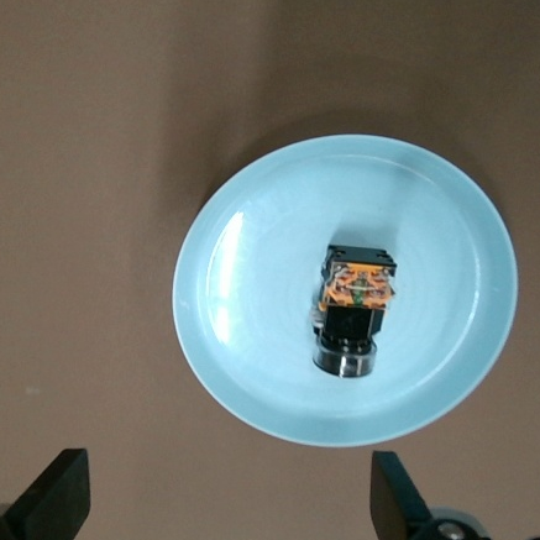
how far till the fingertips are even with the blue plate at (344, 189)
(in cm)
About 9 cm, forward only.
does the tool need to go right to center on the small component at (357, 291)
yes
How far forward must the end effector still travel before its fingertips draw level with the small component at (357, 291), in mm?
That'd be 82 mm.
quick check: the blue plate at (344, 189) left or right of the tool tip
For the blue plate at (344, 189), it's right.
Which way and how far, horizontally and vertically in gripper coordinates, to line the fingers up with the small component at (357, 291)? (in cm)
Go 6 cm to the right and 6 cm up.
